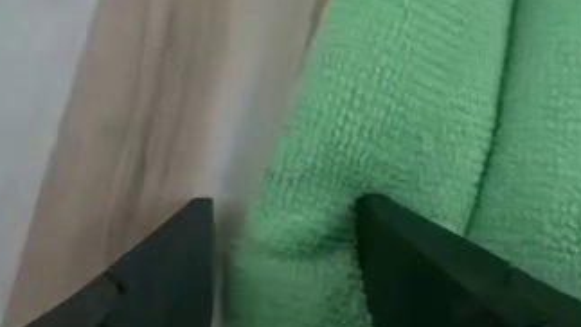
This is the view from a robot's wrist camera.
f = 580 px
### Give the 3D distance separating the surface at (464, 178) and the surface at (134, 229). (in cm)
about 6.1 cm

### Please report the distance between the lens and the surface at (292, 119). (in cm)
about 10.4 cm

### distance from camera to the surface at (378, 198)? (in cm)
about 10.6 cm

